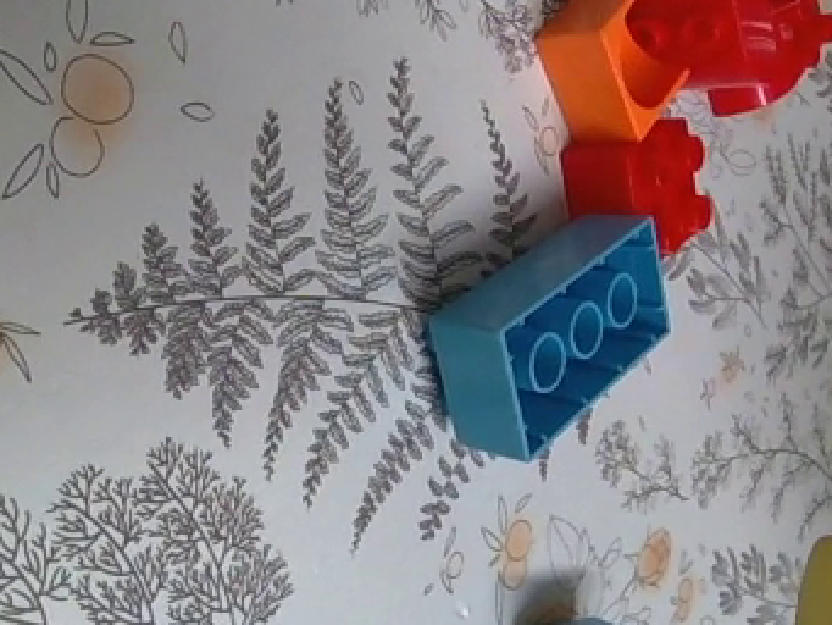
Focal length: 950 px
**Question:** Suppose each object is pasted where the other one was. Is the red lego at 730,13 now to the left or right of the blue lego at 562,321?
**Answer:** Left

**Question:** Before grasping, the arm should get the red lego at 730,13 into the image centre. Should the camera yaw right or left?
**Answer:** Right

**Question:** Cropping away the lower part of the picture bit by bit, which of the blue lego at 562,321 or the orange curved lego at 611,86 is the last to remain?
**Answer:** The orange curved lego

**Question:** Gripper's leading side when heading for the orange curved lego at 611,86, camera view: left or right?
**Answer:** Right

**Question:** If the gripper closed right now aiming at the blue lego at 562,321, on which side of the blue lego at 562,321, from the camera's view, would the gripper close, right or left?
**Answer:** Left

